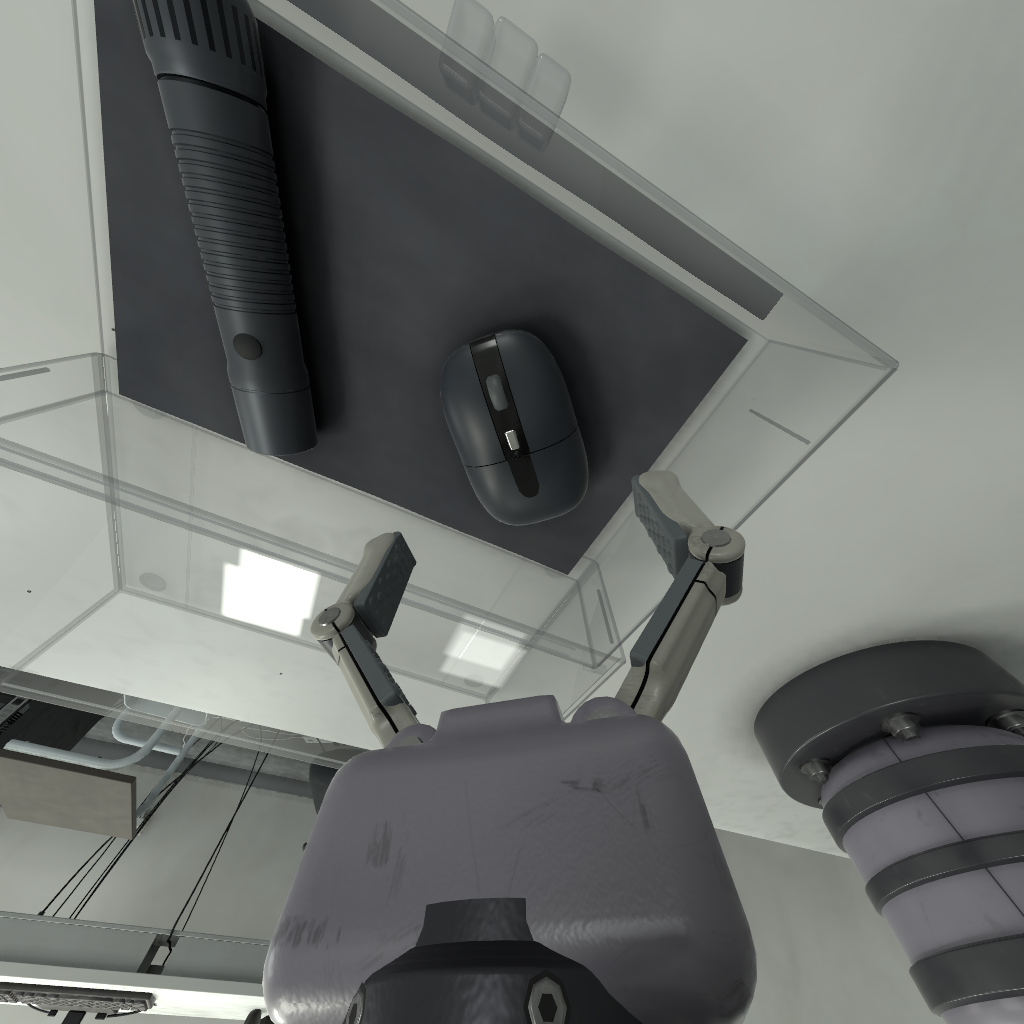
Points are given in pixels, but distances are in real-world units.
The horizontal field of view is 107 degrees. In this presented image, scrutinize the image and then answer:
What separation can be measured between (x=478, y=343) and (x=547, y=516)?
90mm

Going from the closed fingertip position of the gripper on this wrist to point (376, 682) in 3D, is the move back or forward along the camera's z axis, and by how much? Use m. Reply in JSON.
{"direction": "back", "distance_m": 0.049}

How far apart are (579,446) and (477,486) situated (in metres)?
0.054

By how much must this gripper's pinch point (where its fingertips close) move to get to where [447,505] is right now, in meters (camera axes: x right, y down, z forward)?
(-0.041, -0.010, 0.100)

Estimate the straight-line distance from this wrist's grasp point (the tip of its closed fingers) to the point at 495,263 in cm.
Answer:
12.0

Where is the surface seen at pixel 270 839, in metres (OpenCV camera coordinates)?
(-1.373, 1.862, 2.116)

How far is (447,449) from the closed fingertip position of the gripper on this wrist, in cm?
9.8

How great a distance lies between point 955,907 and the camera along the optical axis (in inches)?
8.75

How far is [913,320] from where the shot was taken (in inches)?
7.17

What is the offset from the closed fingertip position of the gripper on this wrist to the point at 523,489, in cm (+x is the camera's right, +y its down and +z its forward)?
(0.4, -1.7, 5.2)

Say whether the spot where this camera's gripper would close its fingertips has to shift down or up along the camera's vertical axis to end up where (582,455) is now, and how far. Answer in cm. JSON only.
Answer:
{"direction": "up", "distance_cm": 3.4}

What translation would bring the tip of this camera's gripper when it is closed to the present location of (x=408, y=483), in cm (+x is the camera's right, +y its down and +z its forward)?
(-6.3, -2.3, 9.3)

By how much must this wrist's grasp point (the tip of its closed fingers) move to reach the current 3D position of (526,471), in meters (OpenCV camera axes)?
(0.005, -0.025, 0.047)

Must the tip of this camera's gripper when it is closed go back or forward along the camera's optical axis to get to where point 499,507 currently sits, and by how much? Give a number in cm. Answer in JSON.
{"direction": "forward", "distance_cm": 6.2}

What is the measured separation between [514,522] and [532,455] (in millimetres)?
43

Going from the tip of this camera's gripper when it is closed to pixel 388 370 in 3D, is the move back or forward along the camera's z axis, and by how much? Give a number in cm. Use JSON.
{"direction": "forward", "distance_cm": 5.9}

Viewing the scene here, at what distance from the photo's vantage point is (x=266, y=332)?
0.154m

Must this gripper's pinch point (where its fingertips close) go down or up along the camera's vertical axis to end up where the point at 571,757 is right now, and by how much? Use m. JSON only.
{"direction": "down", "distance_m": 0.027}

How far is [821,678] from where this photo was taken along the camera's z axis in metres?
0.314

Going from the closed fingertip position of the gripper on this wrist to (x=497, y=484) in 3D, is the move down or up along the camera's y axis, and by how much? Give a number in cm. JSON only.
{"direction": "up", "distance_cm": 1.9}
